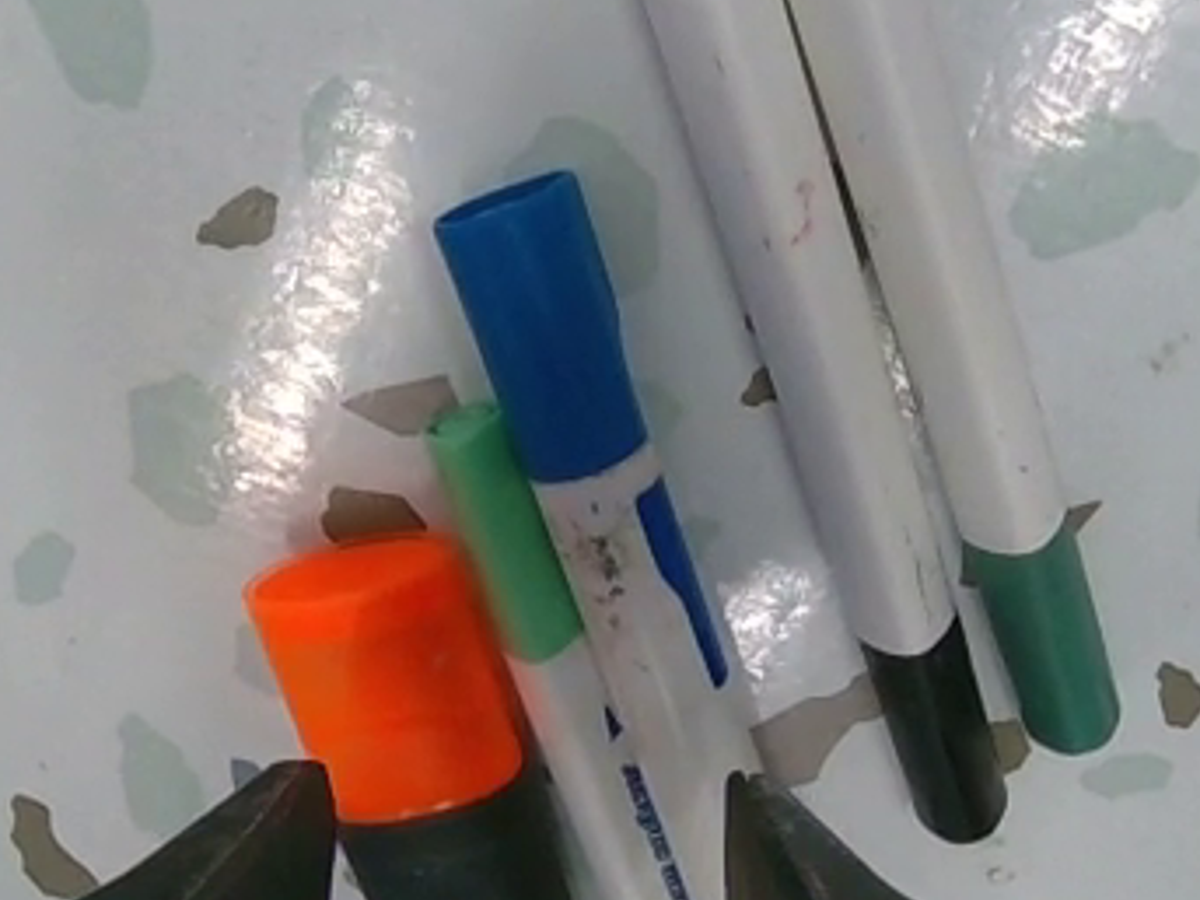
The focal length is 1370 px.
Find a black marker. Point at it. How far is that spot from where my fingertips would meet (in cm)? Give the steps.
Where the fingertips would meet: pixel (524, 790), depth ~ 14.8 cm
Black marker: pixel (806, 313), depth ~ 15.2 cm
Ahead = object depth - fingertip depth = 15.2 - 14.8 = 0.4 cm
Right of the fingertips ~ 3.1 cm
Down from the fingertips ~ -5.2 cm
Total distance = sqrt(ahead**2 + right**2 + down**2) = sqrt(0.4**2 + 3.1**2 + (-5.2)**2) = 6.1 cm
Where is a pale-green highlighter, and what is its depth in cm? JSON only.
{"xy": [509, 541], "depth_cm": 16.1}
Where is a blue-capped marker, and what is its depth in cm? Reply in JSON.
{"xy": [579, 450], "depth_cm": 15.1}
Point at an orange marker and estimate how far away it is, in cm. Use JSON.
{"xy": [421, 768], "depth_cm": 16.9}
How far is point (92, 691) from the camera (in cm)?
18.6
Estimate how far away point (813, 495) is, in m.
0.17
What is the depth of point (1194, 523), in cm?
16.6
